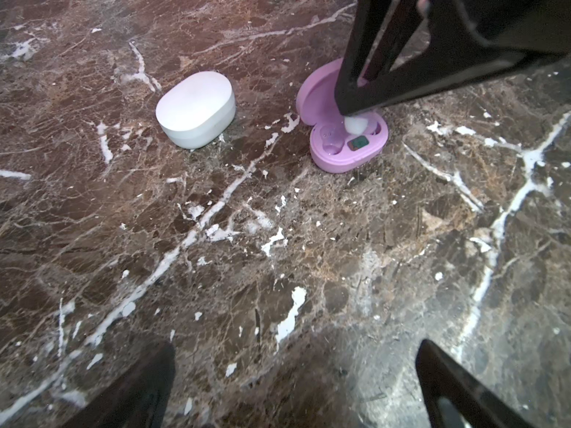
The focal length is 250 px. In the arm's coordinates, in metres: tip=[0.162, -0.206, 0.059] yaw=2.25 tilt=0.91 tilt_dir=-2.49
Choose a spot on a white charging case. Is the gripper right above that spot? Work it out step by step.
White charging case: pixel (195, 110)
Going straight down, the gripper lands at: (287, 349)
Error right in the picture ≈ -0.065 m
Error up in the picture ≈ 0.141 m
Picture right, in the arm's axes = (cos(yaw), sin(yaw)) = (cos(2.25), sin(2.25)) = (-0.628, 0.778)
Picture up, in the arm's axes = (-sin(yaw), cos(yaw)) = (-0.778, -0.628)
Move = error right * picture right + error up * picture up = -0.065 * (-0.628, 0.778) + 0.141 * (-0.778, -0.628) = (-0.069, -0.139) m
New position = tip + move = (0.162, -0.206) + (-0.069, -0.139) = (0.093, -0.345) m
Length of the move = sqrt((-0.069)^2 + (-0.139)^2) = 0.155 m
Lined up (within 0.02 m)? 0.155 >= 0.02, so no
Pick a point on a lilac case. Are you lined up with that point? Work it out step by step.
Lilac case: pixel (335, 158)
Going straight down, the gripper lands at: (287, 349)
Error right in the picture ≈ 0.032 m
Error up in the picture ≈ 0.109 m
Picture right, in the arm's axes = (cos(yaw), sin(yaw)) = (cos(2.25), sin(2.25)) = (-0.628, 0.778)
Picture up, in the arm's axes = (-sin(yaw), cos(yaw)) = (-0.778, -0.628)
Move = error right * picture right + error up * picture up = 0.032 * (-0.628, 0.778) + 0.109 * (-0.778, -0.628) = (-0.105, -0.044) m
New position = tip + move = (0.162, -0.206) + (-0.105, -0.044) = (0.057, -0.250) m
Length of the move = sqrt((-0.105)^2 + (-0.044)^2) = 0.114 m
Lined up (within 0.02 m)? 0.114 >= 0.02, so no
